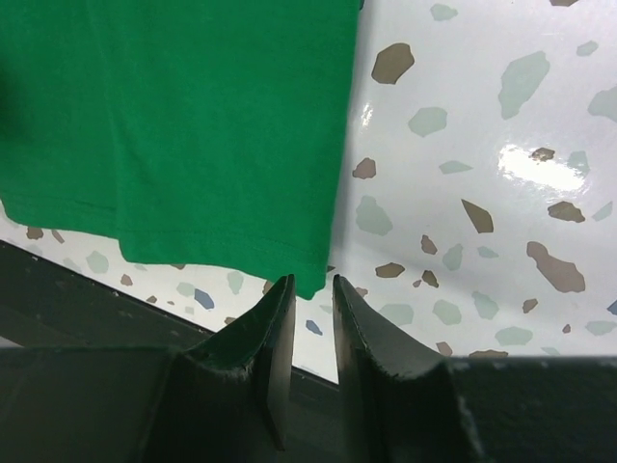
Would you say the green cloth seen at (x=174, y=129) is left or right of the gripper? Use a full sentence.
With respect to the fingers, the green cloth seen at (x=174, y=129) is located on the left.
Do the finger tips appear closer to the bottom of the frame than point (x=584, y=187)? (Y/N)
Y.
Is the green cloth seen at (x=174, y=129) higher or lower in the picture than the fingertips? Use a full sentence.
In the picture, the green cloth seen at (x=174, y=129) appears higher than the fingertips.
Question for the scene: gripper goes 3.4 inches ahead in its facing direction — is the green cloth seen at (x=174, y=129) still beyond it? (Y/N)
N.
